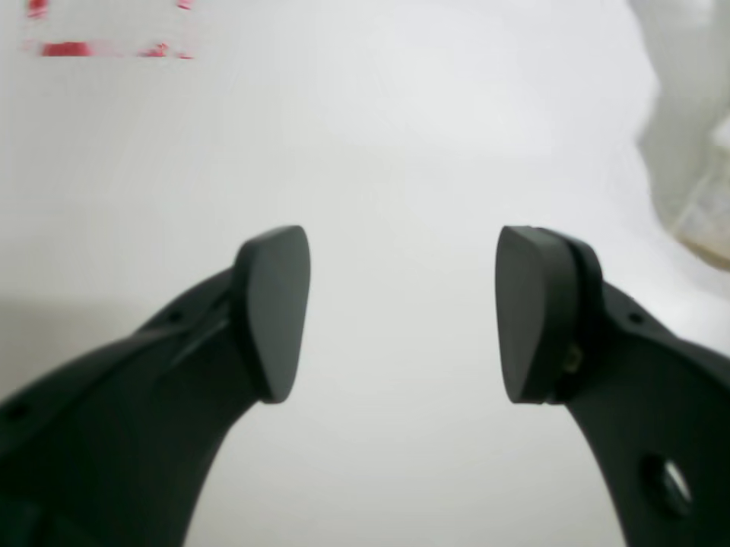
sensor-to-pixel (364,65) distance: 242 millimetres
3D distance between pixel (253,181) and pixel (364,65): 93 millimetres
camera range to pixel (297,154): 232 millimetres
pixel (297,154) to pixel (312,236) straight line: 47 millimetres
